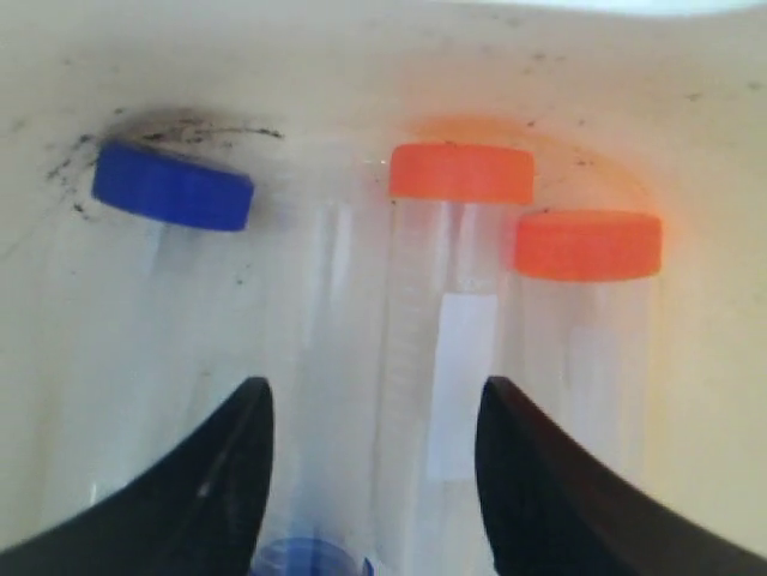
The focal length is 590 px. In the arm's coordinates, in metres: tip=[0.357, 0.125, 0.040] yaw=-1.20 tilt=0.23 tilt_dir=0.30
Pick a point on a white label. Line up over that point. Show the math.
White label: pixel (457, 381)
Going straight down, the gripper lands at: (374, 360)
Gap right in the picture: about 0.022 m
Gap up in the picture: about -0.004 m
Picture right, in the arm's axes = (cos(yaw), sin(yaw)) = (cos(-1.20), sin(-1.20)) = (0.362, -0.932)
Picture up, in the arm's axes = (-sin(yaw), cos(yaw)) = (0.932, 0.362)
Move = gap right * picture right + gap up * picture up = 0.022 * (0.362, -0.932) + (-0.004) * (0.932, 0.362) = (0.004, -0.022) m
Target = tip + move = (0.357, 0.125) + (0.004, -0.022) = (0.361, 0.103) m
Distance to move = sqrt(0.004^2 + (-0.022)^2) = 0.022 m
Lined up before moving (within 0.02 m)? 0.022 >= 0.02, so no
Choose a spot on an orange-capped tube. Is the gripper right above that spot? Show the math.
Orange-capped tube: pixel (433, 420)
Going straight down, the gripper lands at: (374, 360)
Gap right in the picture: about 0.016 m
Gap up in the picture: about -0.016 m
Picture right, in the arm's axes = (cos(yaw), sin(yaw)) = (cos(-1.20), sin(-1.20)) = (0.362, -0.932)
Picture up, in the arm's axes = (-sin(yaw), cos(yaw)) = (0.932, 0.362)
Move = gap right * picture right + gap up * picture up = 0.016 * (0.362, -0.932) + (-0.016) * (0.932, 0.362) = (-0.009, -0.021) m
Target = tip + move = (0.357, 0.125) + (-0.009, -0.021) = (0.348, 0.104) m
Distance to move = sqrt((-0.009)^2 + (-0.021)^2) = 0.023 m
Lined up (within 0.02 m)? 0.023 >= 0.02, so no
